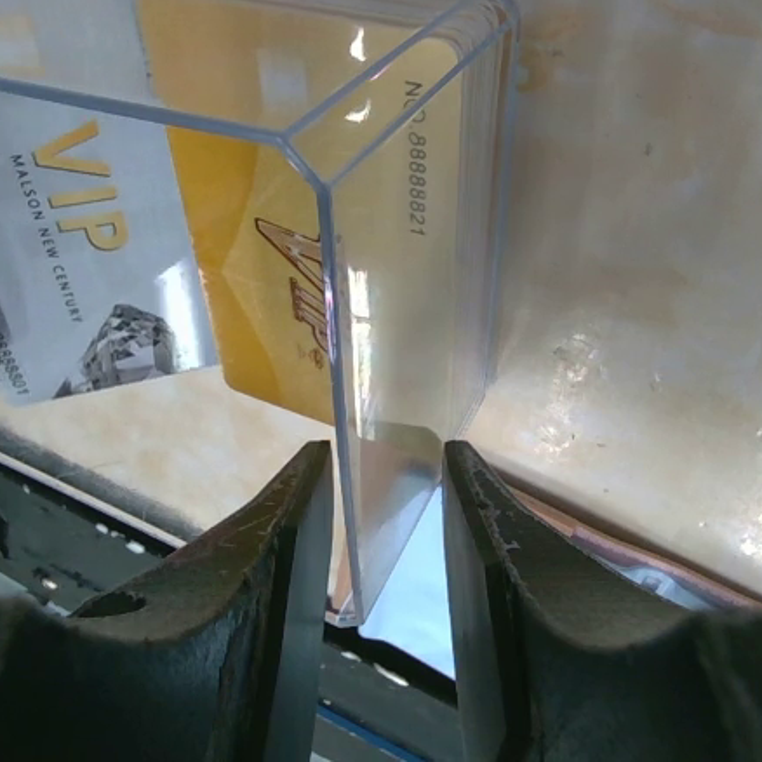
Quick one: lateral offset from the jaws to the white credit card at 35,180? 63 mm left
